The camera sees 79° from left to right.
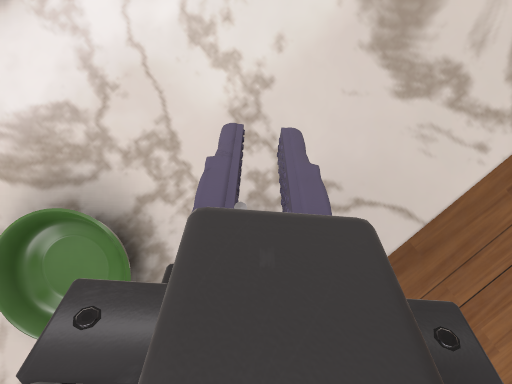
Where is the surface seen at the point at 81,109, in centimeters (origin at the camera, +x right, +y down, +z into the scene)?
(-13.4, -6.3, 23.8)

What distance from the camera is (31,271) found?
0.238 m

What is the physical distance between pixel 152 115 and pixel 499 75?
0.273 metres

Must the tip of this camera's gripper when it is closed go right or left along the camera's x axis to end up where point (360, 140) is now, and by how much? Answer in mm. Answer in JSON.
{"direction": "right", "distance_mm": 80}

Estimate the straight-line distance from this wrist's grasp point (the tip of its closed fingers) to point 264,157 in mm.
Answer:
78

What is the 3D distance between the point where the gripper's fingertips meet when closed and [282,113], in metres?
0.084

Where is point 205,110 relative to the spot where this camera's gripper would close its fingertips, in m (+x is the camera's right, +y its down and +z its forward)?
(-0.042, -0.035, 0.074)

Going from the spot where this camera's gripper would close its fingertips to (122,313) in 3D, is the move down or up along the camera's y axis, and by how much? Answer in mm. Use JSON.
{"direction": "down", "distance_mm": 51}

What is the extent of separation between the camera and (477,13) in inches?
9.39

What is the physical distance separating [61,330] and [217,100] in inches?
8.21

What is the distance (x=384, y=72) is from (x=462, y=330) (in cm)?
22.5

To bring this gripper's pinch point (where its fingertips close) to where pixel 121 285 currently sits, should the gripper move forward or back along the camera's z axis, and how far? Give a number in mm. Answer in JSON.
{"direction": "back", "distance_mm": 104}

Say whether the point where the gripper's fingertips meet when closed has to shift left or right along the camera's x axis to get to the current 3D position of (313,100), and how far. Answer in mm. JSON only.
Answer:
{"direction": "right", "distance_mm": 42}

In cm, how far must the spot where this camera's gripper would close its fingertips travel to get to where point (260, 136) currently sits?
7.8

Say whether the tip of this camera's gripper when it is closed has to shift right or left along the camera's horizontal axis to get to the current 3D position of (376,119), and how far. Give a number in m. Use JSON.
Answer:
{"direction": "right", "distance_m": 0.092}

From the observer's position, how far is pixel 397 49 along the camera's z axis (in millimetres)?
240

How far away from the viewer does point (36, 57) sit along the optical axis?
0.233m

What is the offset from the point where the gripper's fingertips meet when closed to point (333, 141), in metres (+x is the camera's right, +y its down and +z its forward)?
(0.058, -0.012, 0.079)

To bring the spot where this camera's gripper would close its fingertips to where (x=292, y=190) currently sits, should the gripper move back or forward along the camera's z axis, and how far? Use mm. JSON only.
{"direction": "back", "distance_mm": 52}

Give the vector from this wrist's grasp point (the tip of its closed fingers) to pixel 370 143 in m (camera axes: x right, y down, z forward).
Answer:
(0.088, -0.011, 0.079)
